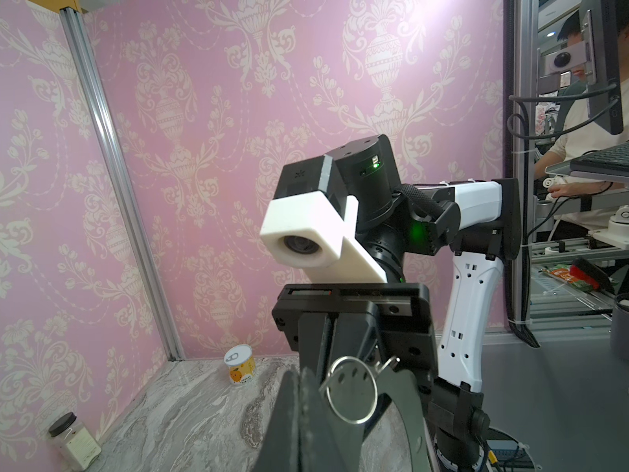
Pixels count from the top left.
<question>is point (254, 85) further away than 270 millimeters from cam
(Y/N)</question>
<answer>Y</answer>
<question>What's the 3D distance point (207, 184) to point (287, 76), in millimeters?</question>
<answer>336 millimeters</answer>
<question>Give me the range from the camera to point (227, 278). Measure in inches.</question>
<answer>31.3 inches</answer>
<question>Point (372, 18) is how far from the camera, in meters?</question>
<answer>0.579 meters</answer>
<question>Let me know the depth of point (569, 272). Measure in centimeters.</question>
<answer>82.7 centimeters</answer>
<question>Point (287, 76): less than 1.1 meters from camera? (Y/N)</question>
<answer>Y</answer>
